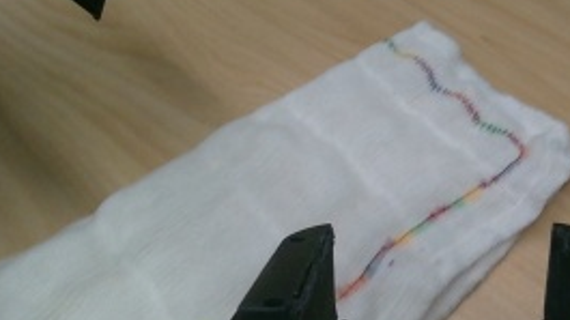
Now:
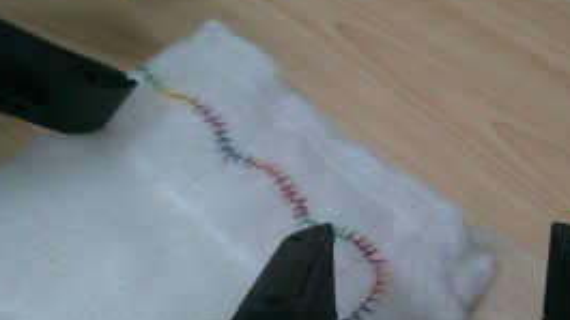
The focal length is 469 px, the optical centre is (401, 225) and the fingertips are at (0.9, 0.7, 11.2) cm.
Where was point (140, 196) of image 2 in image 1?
[388, 100]
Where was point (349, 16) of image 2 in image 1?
[489, 33]
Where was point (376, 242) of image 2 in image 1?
[519, 136]
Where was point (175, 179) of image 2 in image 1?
[404, 95]
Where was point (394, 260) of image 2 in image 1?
[530, 144]
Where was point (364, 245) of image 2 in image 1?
[513, 137]
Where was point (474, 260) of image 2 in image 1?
out of view
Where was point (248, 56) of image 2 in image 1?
[444, 41]
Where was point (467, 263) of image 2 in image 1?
out of view
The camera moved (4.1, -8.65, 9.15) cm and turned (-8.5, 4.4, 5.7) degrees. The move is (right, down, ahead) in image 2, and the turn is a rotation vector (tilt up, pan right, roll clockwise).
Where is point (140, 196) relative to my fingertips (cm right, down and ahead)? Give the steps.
In image 1: (388, 100)
Lens distortion: small
Corrected for the turn = (388, 100) rotated by (8.5, -4.4, -5.7) degrees = (333, 25)
Disparity in x = 333 - 140 = 193 px
Pixels from centre = 333 - 401 = -68 px
Depth = (focal length × move right - pixels from centre × move ahead) / disparity = (469 × 4.1 - (-68) × 9.15) / 193 = (1922.9 - (-622.2)) / 193 = 2545.1 / 193 = 13.2 cm
Right of the camera = (x - centre x) × depth / focal length = (140 - 401) × 13.2 / 469 = -7.3 cm
Down from the camera = (y - centre y) × depth / focal length = (196 - 225) × 13.2 / 469 = -0.8 cm
Offset = (right, down, depth) - fingertips = (-7.3, -0.8, 13.2) - (0.9, 0.7, 11.2) = (-8.2, -1.5, 2.0) cm
Would the fingertips close on that exact spot? no
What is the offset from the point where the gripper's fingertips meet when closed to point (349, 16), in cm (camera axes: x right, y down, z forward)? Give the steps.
In image 1: (489, 33)
Lens distortion: small
Corrected for the turn = (489, 33) rotated by (8.5, -4.4, -5.7) degrees = (433, -58)
Disparity in x = 433 - 349 = 84 px
Pixels from centre = 433 - 401 = 32 px
Depth = (focal length × move right - pixels from centre × move ahead) / disparity = (469 × 4.1 - 32 × 9.15) / 84 = (1922.9 - 292.8) / 84 = 1630.1 / 84 = 19.4 cm
Right of the camera = (x - centre x) × depth / focal length = (349 - 401) × 19.4 / 469 = -2.2 cm
Down from the camera = (y - centre y) × depth / focal length = (16 - 225) × 19.4 / 469 = -8.6 cm
Offset = (right, down, depth) - fingertips = (-2.2, -8.6, 19.4) - (0.9, 0.7, 11.2) = (-3.1, -9.3, 8.2) cm
Would the fingertips close on that exact spot? no
